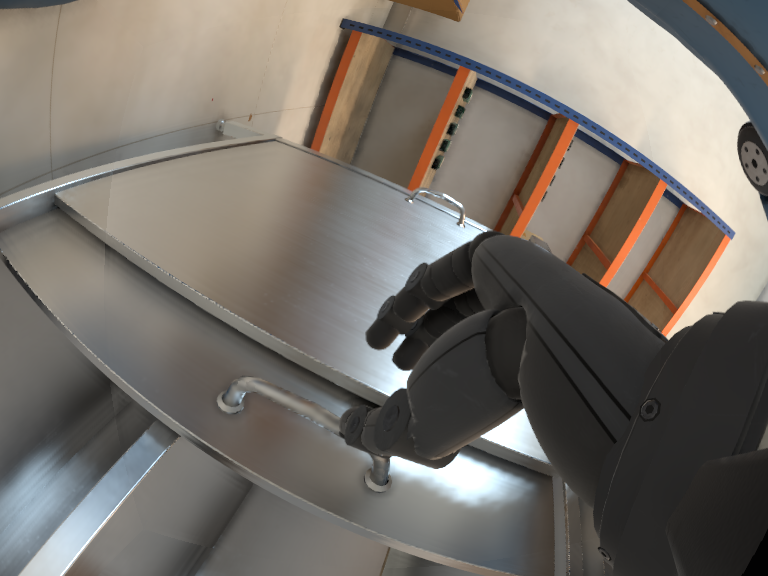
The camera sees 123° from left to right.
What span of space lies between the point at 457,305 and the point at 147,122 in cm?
77.5

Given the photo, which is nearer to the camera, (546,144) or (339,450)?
(339,450)

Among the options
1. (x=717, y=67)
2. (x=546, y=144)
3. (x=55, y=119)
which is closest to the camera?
(x=717, y=67)

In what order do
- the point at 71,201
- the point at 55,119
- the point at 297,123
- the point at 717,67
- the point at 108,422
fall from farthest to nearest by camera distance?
1. the point at 297,123
2. the point at 108,422
3. the point at 55,119
4. the point at 71,201
5. the point at 717,67

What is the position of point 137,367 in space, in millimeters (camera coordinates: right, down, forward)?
(-187, 60, 221)

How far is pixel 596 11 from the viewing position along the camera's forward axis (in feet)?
3.617

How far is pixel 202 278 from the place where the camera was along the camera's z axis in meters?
0.300

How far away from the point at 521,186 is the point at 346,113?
2.892 feet

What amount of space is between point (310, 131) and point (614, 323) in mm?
1510

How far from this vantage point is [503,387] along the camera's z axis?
0.083 meters

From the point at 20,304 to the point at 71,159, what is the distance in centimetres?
31.0

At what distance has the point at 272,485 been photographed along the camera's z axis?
0.649 feet

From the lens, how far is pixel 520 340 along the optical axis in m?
0.079

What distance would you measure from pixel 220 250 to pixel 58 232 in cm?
21.4

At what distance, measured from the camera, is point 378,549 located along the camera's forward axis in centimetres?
59.8

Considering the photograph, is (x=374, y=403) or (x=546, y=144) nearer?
(x=374, y=403)

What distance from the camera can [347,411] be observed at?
0.159 meters

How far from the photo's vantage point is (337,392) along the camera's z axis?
0.931 ft

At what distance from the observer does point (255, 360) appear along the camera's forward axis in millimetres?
278

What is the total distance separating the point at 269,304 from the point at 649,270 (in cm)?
196.4

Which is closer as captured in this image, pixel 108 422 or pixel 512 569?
pixel 512 569

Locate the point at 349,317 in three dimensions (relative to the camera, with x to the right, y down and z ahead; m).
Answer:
(-0.033, 0.028, 0.337)

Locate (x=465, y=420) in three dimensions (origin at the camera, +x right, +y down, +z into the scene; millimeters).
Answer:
(22, 35, 88)
